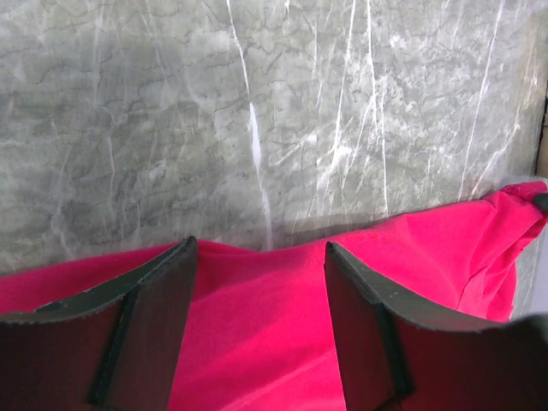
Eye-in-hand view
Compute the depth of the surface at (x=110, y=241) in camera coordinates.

Looks like 13.2 centimeters.

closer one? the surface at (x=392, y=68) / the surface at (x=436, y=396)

The surface at (x=436, y=396) is nearer the lens.

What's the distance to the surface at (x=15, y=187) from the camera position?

Maybe 10.9 centimeters.

